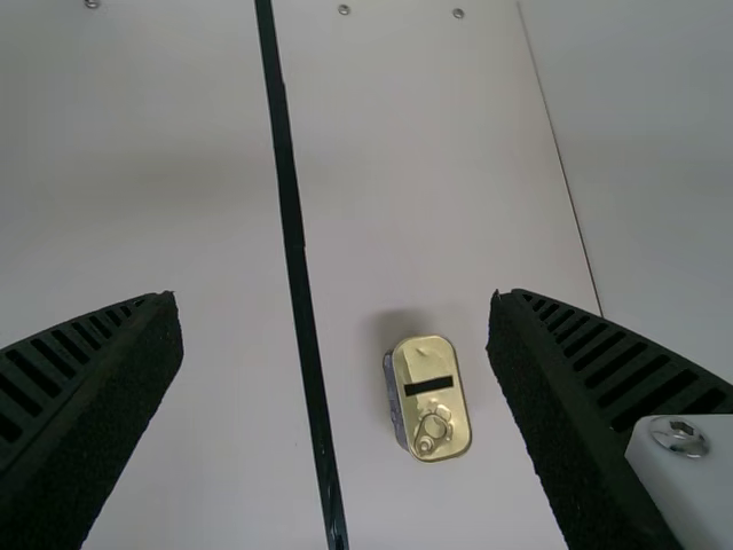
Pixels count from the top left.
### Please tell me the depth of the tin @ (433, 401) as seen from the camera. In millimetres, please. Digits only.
371

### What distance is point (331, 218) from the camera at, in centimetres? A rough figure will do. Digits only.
44

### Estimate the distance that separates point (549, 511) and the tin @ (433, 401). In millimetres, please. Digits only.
168

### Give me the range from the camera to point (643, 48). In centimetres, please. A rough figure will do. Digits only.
40

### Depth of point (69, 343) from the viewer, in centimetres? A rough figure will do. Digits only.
9

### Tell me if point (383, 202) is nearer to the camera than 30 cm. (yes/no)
no

